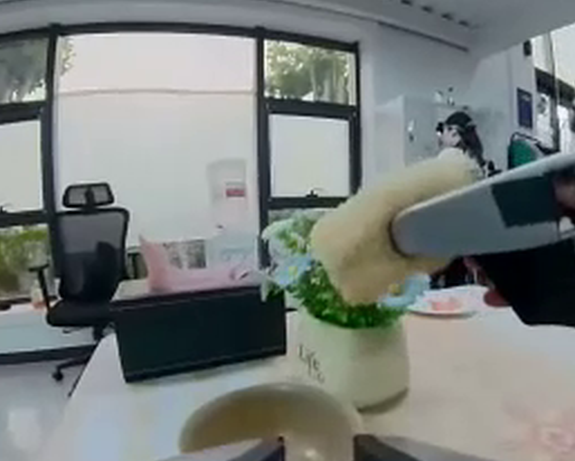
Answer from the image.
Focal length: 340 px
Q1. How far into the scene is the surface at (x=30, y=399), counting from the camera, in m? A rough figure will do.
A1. Maybe 1.7m.

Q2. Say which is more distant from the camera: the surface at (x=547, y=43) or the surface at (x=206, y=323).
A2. The surface at (x=547, y=43) is further away.

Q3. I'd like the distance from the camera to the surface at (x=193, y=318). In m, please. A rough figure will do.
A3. About 0.4m from the camera.

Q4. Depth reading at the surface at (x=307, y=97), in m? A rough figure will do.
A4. 3.0m, roughly.

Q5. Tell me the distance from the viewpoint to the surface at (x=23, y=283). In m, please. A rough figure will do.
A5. Roughly 2.4m from the viewpoint.

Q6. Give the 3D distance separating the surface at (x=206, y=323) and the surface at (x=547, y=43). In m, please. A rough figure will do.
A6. Straight line: 6.2m.

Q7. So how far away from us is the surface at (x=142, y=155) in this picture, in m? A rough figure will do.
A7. About 2.6m.

